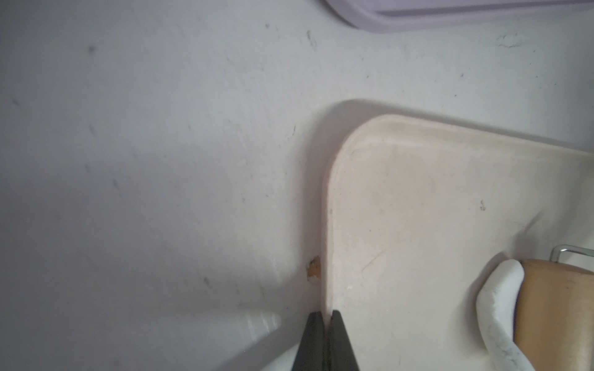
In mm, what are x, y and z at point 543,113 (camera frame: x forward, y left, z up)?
(173, -201, 60)

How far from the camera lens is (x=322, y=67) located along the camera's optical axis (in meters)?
0.089

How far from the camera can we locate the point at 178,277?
3.05 inches

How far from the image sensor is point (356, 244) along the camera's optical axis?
0.333 ft

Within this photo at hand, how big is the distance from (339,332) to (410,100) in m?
0.109

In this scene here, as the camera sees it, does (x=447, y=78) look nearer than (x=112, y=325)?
No

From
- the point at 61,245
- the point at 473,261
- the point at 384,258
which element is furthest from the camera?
the point at 473,261

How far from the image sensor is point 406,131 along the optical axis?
104mm

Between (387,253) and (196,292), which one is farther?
(387,253)

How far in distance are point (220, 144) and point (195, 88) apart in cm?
1.9

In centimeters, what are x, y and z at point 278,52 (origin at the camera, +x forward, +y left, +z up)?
(8.1, 0.9, 5.0)

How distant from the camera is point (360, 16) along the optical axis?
87 mm

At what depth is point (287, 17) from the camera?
0.081 meters

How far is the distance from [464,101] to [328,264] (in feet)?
0.423

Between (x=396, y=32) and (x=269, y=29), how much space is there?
0.065 meters

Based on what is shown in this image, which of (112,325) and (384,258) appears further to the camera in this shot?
(384,258)

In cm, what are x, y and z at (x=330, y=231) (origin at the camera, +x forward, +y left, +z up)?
(9.1, -1.3, -1.8)

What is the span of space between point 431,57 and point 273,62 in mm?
93

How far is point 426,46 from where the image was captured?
11.4cm

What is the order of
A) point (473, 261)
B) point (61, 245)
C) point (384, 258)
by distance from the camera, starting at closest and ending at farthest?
point (61, 245) → point (384, 258) → point (473, 261)

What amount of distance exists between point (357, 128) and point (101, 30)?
0.297 feet

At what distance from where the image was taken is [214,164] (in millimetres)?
76

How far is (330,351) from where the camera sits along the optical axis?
0.232 ft
